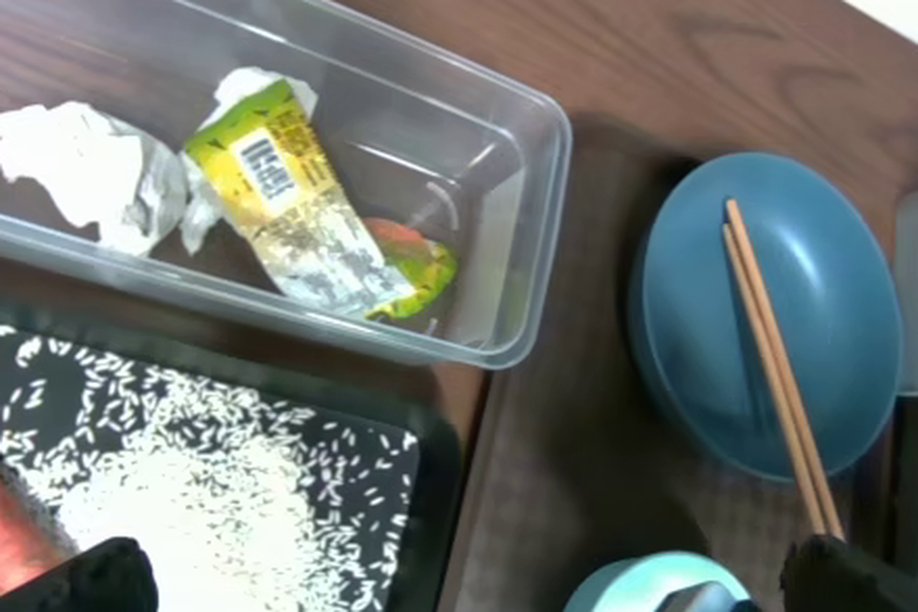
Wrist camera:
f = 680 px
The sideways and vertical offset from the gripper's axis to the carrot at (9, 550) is 19 cm to the left and 13 cm down.
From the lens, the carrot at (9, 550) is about 27 cm away.
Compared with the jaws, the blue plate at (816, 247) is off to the right.
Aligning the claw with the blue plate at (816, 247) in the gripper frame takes 24 cm to the right and 8 cm down.
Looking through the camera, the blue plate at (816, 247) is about 46 cm away.
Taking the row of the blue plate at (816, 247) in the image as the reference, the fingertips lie below it.
